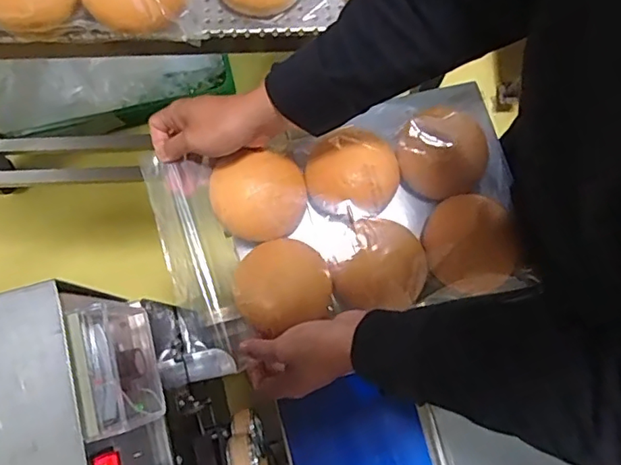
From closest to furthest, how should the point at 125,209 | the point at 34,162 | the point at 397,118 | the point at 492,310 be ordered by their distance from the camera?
the point at 492,310
the point at 397,118
the point at 34,162
the point at 125,209

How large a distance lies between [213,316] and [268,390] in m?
0.10

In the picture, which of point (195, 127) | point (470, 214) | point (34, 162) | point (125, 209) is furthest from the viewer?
point (125, 209)

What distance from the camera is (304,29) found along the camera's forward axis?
22.39 inches

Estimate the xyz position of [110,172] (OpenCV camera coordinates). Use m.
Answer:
(-0.471, -0.142, 1.282)

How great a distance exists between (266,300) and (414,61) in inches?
9.88

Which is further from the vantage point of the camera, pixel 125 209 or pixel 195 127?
pixel 125 209

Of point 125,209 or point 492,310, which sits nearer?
point 492,310

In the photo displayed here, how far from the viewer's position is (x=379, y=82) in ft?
1.49

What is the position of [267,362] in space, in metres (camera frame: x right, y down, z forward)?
(-0.039, 0.117, 0.490)

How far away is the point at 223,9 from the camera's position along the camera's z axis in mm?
568

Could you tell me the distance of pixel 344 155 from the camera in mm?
551

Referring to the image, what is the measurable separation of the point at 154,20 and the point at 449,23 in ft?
0.88

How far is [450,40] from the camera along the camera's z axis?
42.9cm

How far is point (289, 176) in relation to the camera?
0.53m

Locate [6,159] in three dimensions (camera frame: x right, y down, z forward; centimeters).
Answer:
(-71.2, -17.1, 127.7)

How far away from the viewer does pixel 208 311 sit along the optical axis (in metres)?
0.55

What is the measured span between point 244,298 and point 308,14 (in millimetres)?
301

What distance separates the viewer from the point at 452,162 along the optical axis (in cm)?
56.7

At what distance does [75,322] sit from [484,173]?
42.5 cm

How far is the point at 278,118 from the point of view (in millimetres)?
498

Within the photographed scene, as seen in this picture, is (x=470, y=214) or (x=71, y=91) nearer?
(x=470, y=214)
